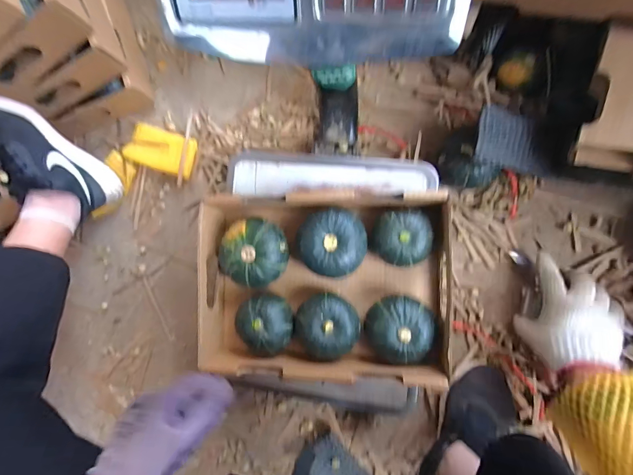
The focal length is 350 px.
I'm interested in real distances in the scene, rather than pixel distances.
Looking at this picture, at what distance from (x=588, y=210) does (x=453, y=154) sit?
0.217 meters

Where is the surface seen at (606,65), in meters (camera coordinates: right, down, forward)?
(0.323, -0.192, 0.392)

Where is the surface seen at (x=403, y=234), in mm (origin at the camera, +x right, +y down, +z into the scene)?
(101, -3, 410)

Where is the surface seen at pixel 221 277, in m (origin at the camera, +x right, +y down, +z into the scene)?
(-0.135, 0.056, 0.498)

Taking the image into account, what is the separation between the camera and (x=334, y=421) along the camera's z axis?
56.0 centimetres

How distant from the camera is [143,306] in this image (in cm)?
62.4

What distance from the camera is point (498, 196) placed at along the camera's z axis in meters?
0.528

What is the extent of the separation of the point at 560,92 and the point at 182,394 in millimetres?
588

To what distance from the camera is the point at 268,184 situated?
1.647ft

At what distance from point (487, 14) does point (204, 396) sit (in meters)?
0.557

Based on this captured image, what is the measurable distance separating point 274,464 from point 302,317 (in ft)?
1.010

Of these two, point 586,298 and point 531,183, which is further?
point 531,183

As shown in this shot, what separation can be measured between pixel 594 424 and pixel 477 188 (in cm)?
32.1

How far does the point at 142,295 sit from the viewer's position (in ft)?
2.062

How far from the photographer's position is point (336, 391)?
18.72 inches

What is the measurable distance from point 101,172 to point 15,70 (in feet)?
0.552

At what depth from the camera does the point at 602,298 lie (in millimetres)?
455

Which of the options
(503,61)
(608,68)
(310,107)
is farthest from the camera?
(310,107)

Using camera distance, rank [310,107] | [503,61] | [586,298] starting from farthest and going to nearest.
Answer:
[310,107] → [503,61] → [586,298]

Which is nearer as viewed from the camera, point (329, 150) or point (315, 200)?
point (315, 200)

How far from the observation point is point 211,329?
46.5cm

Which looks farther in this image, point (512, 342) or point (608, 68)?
point (512, 342)

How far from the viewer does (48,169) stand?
1.733 ft
